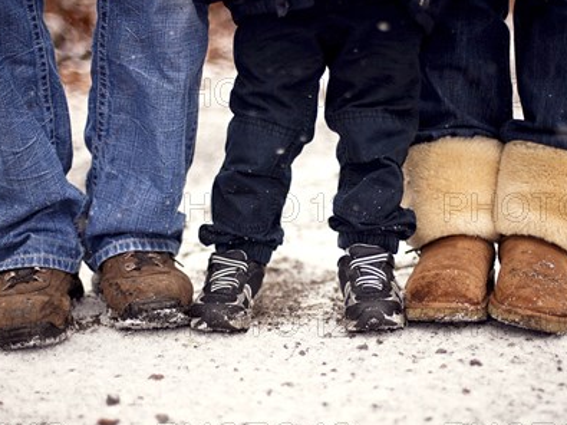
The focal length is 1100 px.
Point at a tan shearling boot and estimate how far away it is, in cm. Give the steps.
Location: (546, 230)
Endpoints: (527, 328), (561, 150)
Size in pixels = √((561 - 527)² + (328 - 150)²) = 181 px
Physical size ≈ 21.1 cm
Depth = focal length · physical size / size in pixels = 1100 · 21.1 / 181 = 128.2 cm
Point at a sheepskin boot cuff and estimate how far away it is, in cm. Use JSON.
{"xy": [553, 194], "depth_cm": 128.2}
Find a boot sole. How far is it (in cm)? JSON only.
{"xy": [530, 319], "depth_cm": 123.0}
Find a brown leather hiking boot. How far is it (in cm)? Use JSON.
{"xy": [27, 307], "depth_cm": 125.0}
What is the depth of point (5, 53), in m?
1.283
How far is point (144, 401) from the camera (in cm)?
113.7
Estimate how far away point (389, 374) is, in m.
1.172
